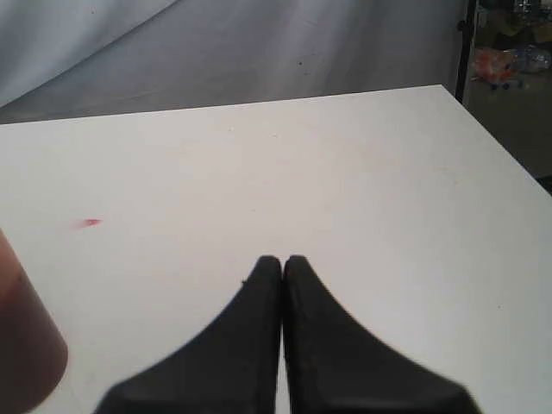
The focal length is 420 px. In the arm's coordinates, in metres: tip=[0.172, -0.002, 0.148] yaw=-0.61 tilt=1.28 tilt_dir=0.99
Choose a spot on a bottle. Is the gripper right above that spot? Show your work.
Bottle: pixel (27, 345)
Spot straight below the gripper: below the image
Gap right in the image ≈ -0.173 m
Gap up in the image ≈ 0.087 m
Image right, in the arm's axes = (cos(yaw), sin(yaw)) = (cos(-0.61), sin(-0.61)) = (0.820, -0.573)
Image up, in the arm's axes = (-sin(yaw), cos(yaw)) = (0.573, 0.820)
Move = gap right × image right + gap up × image up = -0.173 × (0.820, -0.573) + 0.087 × (0.573, 0.820) = (-0.092, 0.170) m
Target = tip + move = (0.172, -0.002) + (-0.092, 0.170) = (0.080, 0.168) m
Distance to move = √((-0.092)² + 0.170²) = 0.193 m
Lined up (within 0.02 m)? 0.193 ≥ 0.02, so no
